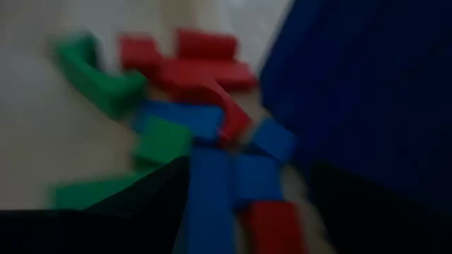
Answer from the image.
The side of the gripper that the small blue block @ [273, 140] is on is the right.
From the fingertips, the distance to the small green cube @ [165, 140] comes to 6.1 cm.
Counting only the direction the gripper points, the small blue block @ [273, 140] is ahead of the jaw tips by 6.5 cm.
